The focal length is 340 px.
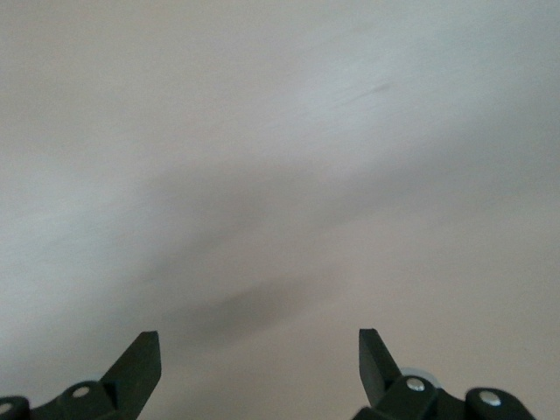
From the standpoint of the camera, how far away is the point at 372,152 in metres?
0.276

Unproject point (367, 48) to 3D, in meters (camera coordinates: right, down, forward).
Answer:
(0.066, -0.126, 0.261)

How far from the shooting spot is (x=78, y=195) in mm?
280

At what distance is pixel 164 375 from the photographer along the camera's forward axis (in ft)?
1.016

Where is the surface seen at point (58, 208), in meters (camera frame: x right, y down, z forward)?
(-0.188, -0.002, 0.282)

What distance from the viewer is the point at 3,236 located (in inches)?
11.29

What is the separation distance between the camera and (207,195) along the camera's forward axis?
0.281 m

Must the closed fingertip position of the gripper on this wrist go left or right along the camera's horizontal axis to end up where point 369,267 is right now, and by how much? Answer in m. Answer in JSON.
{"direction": "right", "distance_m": 0.087}

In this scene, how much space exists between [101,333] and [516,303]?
1.227ft

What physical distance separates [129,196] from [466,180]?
0.920ft

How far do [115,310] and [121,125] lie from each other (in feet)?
0.528

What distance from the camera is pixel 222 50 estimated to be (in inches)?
10.21

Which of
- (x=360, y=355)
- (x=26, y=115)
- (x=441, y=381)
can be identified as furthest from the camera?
(x=441, y=381)

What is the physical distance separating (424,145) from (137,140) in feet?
0.764

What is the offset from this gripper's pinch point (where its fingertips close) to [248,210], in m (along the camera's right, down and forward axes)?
(-0.018, -0.061, 0.120)

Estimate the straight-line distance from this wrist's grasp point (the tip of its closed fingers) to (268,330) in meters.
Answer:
0.148

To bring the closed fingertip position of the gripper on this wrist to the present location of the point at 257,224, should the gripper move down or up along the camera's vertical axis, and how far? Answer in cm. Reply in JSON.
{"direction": "up", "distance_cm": 4.9}

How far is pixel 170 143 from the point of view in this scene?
0.273 meters

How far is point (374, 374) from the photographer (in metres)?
0.122

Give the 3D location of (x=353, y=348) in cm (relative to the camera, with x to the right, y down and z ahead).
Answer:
(6.5, 12.4, 30.5)

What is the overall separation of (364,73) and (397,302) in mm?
195

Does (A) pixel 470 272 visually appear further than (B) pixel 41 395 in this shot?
No

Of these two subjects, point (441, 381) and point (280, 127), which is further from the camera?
point (441, 381)

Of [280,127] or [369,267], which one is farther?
[369,267]

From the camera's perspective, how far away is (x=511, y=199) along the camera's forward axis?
28.3 centimetres

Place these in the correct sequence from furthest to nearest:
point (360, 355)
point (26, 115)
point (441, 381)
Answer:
point (441, 381)
point (26, 115)
point (360, 355)

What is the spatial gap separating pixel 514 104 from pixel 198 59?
0.252 metres
